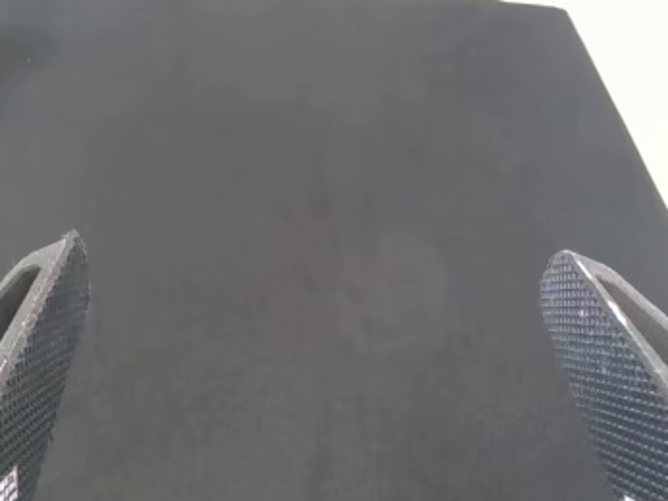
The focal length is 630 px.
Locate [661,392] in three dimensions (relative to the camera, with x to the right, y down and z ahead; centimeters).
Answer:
(4.4, 1.9, 8.9)

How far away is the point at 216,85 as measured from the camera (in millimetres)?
530

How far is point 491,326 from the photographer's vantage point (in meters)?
0.371

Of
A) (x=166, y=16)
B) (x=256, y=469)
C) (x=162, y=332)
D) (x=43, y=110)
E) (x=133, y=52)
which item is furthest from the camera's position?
(x=166, y=16)

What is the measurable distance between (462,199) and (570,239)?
7.6 cm

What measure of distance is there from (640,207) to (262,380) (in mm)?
307

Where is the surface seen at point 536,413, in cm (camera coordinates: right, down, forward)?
(10.4, 8.5, 33.2)

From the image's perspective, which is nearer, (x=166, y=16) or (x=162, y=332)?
(x=162, y=332)

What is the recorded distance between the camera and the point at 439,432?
1.040 ft

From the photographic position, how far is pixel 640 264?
0.423 meters

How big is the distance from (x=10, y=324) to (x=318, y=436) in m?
0.232

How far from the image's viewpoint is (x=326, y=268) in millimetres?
391

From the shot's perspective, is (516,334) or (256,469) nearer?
(256,469)

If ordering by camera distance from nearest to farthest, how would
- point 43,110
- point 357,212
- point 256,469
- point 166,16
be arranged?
point 256,469 → point 357,212 → point 43,110 → point 166,16

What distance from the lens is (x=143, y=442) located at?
291 millimetres

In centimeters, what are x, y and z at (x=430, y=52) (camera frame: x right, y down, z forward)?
(8.8, -18.3, 60.8)

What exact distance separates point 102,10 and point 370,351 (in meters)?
0.463

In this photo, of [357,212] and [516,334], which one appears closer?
[516,334]

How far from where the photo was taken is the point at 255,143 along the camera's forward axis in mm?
477

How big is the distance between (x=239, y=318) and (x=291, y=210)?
10.1 centimetres

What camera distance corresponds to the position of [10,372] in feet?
0.268

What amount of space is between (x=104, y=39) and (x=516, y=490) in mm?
507

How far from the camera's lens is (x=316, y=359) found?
1.114 ft
